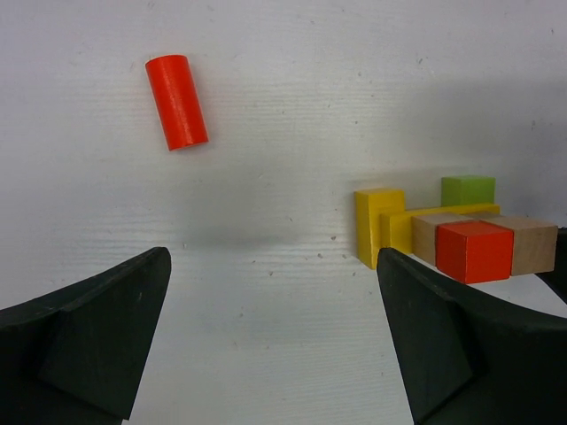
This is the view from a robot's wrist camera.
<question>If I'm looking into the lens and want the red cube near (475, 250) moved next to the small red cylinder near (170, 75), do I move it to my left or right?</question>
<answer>right</answer>
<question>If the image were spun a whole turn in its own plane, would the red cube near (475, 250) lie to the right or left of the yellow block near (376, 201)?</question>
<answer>right</answer>
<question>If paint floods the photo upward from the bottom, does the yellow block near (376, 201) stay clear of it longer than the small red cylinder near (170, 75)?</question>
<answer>no</answer>
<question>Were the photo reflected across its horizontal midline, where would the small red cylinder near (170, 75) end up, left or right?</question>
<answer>left</answer>
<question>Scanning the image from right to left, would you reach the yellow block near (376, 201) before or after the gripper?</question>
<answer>before</answer>
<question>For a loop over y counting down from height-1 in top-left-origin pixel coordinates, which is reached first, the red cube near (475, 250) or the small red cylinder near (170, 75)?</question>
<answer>the red cube</answer>
